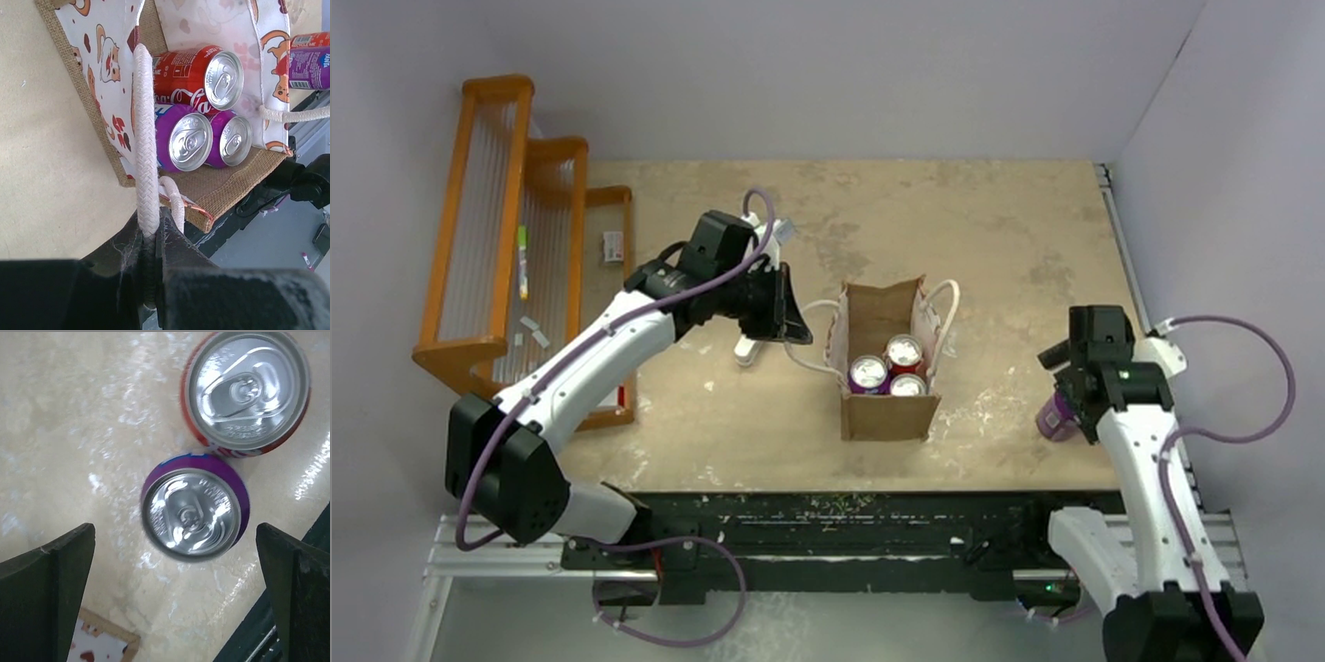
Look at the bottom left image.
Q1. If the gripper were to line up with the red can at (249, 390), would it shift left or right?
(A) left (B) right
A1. (B) right

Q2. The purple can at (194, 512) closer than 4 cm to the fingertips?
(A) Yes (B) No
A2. (A) Yes

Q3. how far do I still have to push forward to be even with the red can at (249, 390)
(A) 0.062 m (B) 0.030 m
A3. (B) 0.030 m

